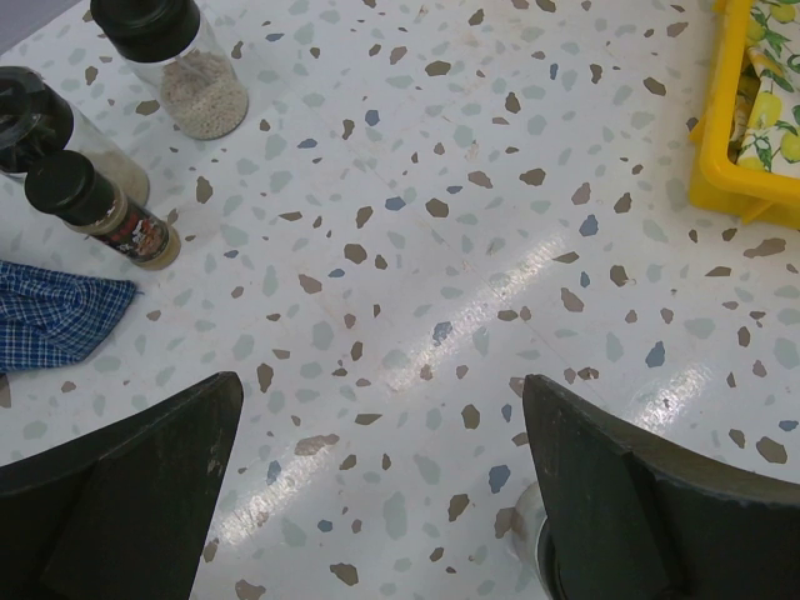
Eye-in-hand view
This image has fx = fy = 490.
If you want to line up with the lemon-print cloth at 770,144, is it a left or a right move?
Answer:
right
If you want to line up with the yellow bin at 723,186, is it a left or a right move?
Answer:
right
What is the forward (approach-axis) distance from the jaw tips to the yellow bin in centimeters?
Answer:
17.3
